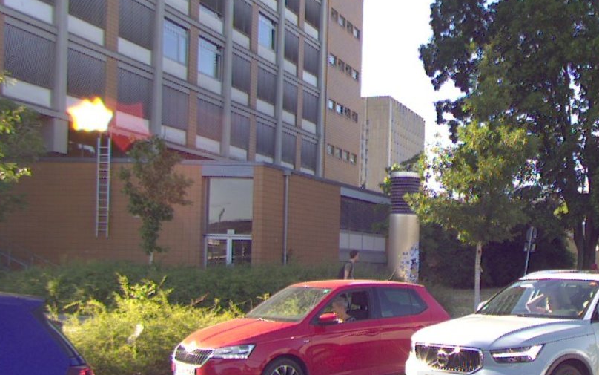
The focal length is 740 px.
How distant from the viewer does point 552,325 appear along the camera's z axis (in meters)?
6.85

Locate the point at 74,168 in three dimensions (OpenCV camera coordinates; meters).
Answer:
(-8.68, -0.61, 30.75)

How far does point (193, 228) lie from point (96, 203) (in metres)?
4.09

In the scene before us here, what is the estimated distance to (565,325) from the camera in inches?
270

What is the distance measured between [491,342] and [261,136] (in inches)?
1808

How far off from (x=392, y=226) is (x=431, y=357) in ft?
50.5

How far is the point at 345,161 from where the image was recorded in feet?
212

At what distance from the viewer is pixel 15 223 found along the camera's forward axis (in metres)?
31.5

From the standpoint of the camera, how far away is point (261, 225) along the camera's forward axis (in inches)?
1094

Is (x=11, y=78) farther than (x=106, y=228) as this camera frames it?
No

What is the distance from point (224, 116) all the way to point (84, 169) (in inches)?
708

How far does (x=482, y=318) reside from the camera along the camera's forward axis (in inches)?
283

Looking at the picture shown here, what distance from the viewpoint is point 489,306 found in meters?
8.21

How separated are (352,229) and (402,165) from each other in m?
8.44

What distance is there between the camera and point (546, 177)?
33.6 metres

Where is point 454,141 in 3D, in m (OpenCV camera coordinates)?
(3.27, -0.94, 15.40)

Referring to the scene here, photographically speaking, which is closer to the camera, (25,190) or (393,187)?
(393,187)

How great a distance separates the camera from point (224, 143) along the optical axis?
47.6 meters

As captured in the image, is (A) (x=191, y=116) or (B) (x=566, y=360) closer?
(B) (x=566, y=360)

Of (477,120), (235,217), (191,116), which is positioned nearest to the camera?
(477,120)

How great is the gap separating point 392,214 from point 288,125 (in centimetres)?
3380

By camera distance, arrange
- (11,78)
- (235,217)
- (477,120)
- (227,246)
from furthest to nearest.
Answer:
(235,217) > (227,246) > (477,120) > (11,78)

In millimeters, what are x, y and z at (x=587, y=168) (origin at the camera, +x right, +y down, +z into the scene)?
(14974, -1072, 37011)
